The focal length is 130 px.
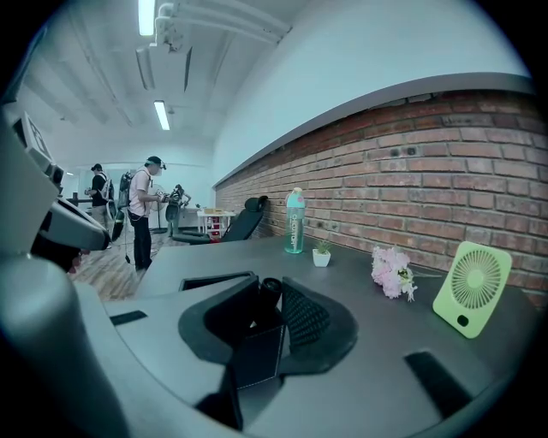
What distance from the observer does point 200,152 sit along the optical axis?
3824 mm

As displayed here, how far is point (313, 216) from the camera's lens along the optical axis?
79.9cm

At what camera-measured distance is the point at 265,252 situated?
0.536m

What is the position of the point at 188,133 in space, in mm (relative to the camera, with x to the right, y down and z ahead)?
(-2783, -2749, 3427)

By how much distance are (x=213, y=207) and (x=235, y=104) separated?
325.7 cm

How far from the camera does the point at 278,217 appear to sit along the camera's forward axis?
3.683ft

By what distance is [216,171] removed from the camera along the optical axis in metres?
3.242

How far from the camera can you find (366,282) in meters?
0.297

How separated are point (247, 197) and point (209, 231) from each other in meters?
0.854

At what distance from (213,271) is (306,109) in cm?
91.9

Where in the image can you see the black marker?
(268, 293)

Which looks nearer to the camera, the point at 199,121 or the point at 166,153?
the point at 199,121

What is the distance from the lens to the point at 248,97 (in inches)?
55.00

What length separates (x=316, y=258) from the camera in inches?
16.68

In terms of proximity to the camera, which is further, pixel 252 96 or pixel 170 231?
pixel 170 231

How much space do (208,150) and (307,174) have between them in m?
4.423

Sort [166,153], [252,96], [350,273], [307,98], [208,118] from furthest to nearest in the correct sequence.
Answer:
[166,153]
[208,118]
[252,96]
[307,98]
[350,273]

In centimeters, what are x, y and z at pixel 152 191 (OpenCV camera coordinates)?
(-359.4, -73.0, 303.0)
